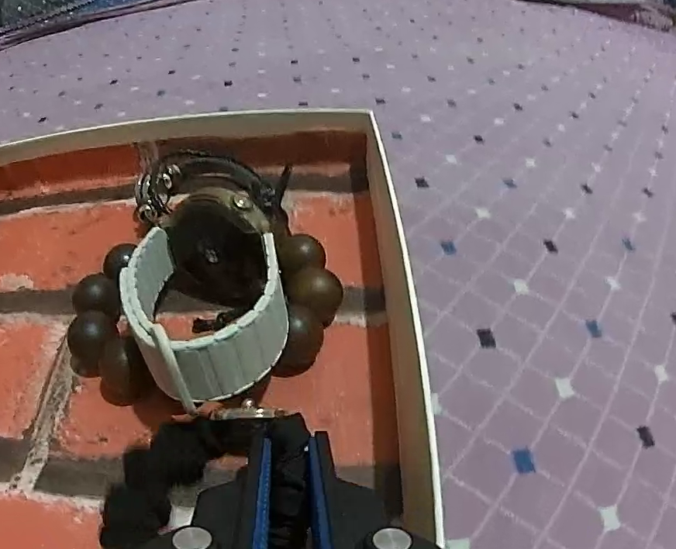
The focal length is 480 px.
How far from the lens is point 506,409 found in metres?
0.148

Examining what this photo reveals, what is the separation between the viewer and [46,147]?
0.232 metres

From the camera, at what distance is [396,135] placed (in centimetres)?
28.2

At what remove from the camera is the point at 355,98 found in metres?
0.322

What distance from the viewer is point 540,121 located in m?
0.316

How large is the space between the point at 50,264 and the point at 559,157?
29.5 centimetres

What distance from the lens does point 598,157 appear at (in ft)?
0.934

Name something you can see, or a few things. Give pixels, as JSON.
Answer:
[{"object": "black bead bracelet", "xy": [159, 472]}]

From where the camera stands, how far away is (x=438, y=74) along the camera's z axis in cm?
36.9

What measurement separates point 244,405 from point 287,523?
0.134ft

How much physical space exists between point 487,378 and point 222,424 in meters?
0.090

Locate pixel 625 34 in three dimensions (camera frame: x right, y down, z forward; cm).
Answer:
(52.6, -44.3, 66.9)

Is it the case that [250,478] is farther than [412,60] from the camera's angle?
No

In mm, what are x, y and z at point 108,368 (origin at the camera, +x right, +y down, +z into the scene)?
(-72, 29, 137)

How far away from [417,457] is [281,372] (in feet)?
0.188

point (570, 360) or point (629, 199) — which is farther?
point (629, 199)

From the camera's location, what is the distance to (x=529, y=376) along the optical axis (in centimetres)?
15.8
